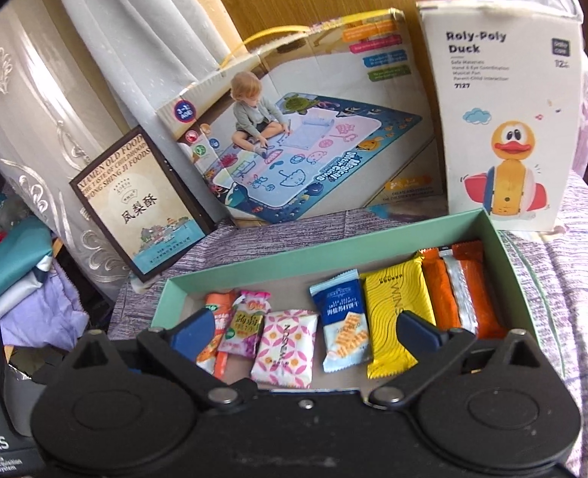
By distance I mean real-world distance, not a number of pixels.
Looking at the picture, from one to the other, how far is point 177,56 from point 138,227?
275 mm

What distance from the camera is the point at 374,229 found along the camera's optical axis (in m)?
0.330

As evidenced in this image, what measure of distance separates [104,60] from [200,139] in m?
0.188

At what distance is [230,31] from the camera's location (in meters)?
0.269

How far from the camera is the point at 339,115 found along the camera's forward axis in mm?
279

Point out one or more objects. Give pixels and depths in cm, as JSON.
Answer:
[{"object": "pink-and-white packet", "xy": [286, 350], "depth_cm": 25.9}, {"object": "yellow packet", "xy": [388, 316], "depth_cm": 23.0}, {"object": "blue-and-white packet", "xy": [342, 331], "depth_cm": 24.5}, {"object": "white duck toy box", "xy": [509, 115], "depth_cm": 16.3}]

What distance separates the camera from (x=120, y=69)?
270 mm

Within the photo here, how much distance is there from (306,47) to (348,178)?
0.166 meters

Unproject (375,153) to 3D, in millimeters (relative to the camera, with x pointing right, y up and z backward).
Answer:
(93, 99, -305)

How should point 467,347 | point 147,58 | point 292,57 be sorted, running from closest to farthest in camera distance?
1. point 467,347
2. point 292,57
3. point 147,58

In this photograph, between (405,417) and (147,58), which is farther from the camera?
(147,58)

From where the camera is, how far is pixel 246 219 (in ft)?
1.394

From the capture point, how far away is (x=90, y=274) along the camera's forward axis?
452 millimetres

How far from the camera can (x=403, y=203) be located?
339 millimetres

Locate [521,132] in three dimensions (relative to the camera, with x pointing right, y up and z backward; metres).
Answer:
(0.191, 0.091, -0.168)

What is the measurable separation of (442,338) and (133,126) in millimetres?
517

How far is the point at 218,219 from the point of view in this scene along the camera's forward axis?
0.467 metres
